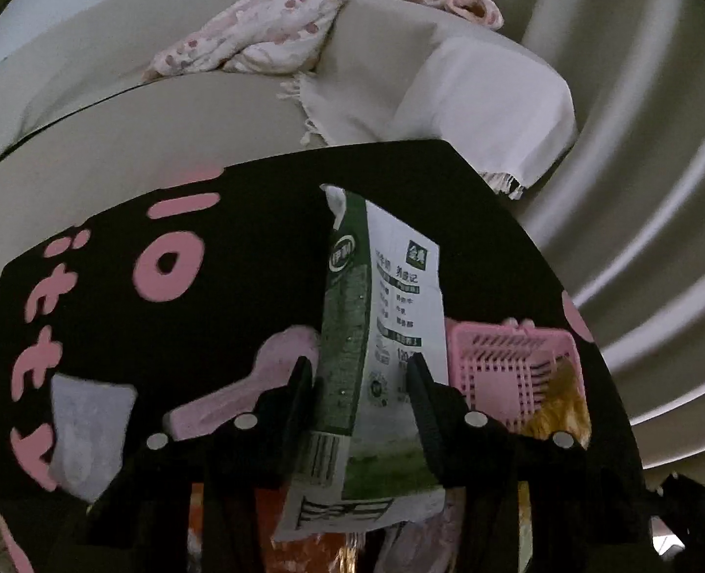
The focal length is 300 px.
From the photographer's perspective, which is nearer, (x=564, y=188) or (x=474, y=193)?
(x=474, y=193)

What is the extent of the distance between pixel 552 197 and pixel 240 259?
20.25 inches

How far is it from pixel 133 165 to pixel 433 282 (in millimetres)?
383

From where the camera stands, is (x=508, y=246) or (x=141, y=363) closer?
(x=141, y=363)

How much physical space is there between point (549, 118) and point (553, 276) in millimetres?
338

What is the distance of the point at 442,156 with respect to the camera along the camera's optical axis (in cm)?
27.1

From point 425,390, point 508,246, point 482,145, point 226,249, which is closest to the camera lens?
point 425,390

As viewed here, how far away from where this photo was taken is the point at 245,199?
213 millimetres

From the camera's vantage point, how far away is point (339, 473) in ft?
0.278

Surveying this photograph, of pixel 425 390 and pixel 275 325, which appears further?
pixel 275 325

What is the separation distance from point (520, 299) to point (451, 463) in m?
0.159

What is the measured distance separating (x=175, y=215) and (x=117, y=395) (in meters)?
0.140

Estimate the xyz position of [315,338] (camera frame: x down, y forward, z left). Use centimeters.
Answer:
(2.8, 16.0, 2.0)

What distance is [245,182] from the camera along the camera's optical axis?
0.224 m

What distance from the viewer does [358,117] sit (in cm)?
37.8

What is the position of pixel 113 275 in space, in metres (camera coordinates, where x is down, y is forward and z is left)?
(-0.009, 0.168, 0.174)

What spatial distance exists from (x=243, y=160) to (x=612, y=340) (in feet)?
2.224

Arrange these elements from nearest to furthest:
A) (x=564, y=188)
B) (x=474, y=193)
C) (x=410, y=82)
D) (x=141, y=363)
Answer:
(x=141, y=363)
(x=474, y=193)
(x=410, y=82)
(x=564, y=188)

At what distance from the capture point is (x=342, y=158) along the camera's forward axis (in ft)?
0.818

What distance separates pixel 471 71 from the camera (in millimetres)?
248

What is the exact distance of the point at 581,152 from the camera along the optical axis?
0.345 meters

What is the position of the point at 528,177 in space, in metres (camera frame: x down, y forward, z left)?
(-0.204, 0.462, -0.325)

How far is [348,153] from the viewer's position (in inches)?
10.02
